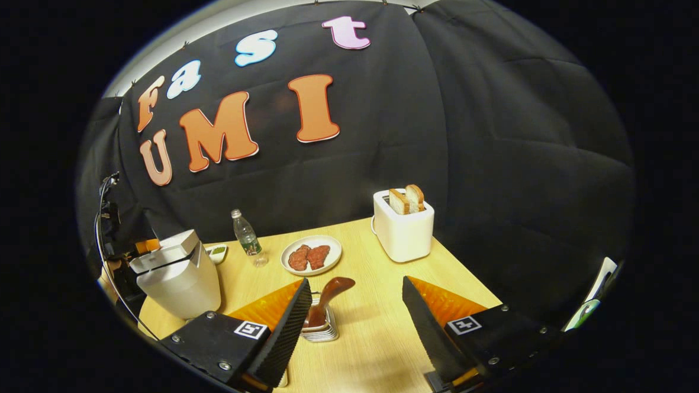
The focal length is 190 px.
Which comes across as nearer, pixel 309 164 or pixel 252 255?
pixel 252 255

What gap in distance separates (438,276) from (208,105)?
1005 mm

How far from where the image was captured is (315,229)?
72.2 cm

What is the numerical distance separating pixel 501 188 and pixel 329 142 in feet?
2.178

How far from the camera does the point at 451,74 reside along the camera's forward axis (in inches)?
21.47

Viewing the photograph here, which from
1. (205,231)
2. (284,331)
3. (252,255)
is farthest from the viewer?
(205,231)

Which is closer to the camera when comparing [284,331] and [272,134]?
[284,331]

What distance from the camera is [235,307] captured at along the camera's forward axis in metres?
0.347

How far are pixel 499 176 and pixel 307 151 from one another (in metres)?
0.712

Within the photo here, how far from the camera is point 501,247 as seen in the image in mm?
539

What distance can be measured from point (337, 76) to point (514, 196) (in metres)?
0.809

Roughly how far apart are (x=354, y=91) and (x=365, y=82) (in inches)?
2.49

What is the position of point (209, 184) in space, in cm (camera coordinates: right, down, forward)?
(-59.1, -5.6, 64.0)

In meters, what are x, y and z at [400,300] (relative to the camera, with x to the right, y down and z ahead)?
(0.109, 0.251, 0.338)

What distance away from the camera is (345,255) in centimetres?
54.1

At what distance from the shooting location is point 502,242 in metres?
0.537

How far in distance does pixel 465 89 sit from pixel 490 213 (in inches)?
22.14

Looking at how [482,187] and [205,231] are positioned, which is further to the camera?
[205,231]

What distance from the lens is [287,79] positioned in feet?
1.807

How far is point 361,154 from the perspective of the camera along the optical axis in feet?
2.316

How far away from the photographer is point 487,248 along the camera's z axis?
60.7 cm

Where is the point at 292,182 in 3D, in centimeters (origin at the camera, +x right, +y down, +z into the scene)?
(-21.9, -6.0, 70.1)

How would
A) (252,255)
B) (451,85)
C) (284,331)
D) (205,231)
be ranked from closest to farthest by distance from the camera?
1. (284,331)
2. (252,255)
3. (451,85)
4. (205,231)
